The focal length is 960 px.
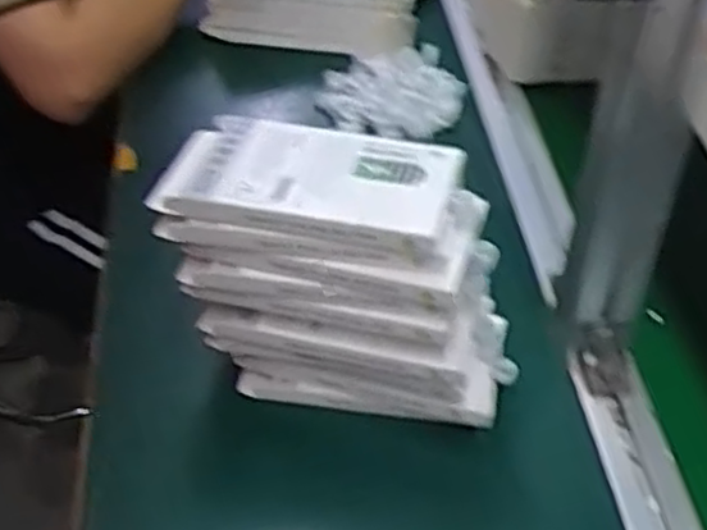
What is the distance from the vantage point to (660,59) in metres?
0.470

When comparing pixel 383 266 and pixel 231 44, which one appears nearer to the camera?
pixel 383 266

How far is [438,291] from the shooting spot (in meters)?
0.477

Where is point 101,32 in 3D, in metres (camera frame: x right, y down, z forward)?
(-0.199, -0.184, 0.769)

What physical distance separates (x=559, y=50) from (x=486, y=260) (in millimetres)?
345

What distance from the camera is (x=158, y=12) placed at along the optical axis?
0.828m

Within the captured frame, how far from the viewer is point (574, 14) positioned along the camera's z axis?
0.755 meters

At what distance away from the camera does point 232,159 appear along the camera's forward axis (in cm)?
50.7

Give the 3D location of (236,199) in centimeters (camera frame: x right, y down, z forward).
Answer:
(-5.8, -3.3, 47.9)

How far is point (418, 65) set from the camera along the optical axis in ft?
2.649

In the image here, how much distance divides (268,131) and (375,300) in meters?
0.111

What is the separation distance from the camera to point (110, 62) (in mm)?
792

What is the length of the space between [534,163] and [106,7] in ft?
1.220

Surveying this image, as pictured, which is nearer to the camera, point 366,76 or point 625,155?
point 625,155

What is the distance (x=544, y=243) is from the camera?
811mm

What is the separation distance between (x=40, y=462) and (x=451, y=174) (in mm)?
984

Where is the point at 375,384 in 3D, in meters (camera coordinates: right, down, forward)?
(0.013, 0.068, 0.546)

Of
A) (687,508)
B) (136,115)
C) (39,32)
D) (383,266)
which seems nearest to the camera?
(383,266)

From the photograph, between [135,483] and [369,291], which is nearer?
[369,291]

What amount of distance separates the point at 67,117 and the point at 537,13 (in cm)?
38.3

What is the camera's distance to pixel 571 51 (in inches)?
30.67

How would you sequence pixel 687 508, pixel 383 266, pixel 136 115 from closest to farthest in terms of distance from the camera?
pixel 383 266
pixel 687 508
pixel 136 115

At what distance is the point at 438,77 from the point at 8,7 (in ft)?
1.112
